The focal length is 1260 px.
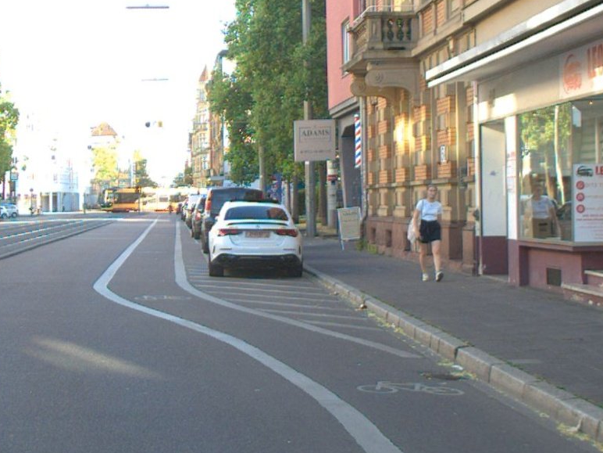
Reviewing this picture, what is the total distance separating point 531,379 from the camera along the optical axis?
426 inches

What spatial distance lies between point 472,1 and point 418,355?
10845 mm

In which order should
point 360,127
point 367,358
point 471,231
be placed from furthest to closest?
point 360,127 → point 471,231 → point 367,358

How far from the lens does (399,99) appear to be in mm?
30569

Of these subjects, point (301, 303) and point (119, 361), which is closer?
point (119, 361)

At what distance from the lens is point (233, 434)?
8.63 m

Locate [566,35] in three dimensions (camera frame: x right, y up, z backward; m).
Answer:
(3.27, 2.26, -16.12)

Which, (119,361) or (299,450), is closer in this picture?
(299,450)

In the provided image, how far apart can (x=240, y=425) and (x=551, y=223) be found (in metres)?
14.5

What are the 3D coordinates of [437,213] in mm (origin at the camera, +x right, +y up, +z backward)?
(2344, 220, -22437)

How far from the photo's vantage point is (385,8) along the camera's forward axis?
28.1m

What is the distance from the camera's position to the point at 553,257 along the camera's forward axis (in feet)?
62.9

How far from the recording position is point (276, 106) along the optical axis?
5090 cm

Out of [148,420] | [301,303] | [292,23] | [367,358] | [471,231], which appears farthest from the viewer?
[292,23]

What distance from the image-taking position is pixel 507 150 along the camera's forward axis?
823 inches

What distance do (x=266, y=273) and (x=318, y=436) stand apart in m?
18.8

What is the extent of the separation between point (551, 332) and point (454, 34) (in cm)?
1088

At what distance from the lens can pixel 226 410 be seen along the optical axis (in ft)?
31.7

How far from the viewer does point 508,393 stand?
1122cm

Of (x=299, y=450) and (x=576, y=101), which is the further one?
(x=576, y=101)

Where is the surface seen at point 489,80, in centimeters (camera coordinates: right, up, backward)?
(317, 238, -2196)

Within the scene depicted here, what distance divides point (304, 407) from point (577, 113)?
1135 centimetres

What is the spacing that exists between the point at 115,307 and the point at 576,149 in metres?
7.60
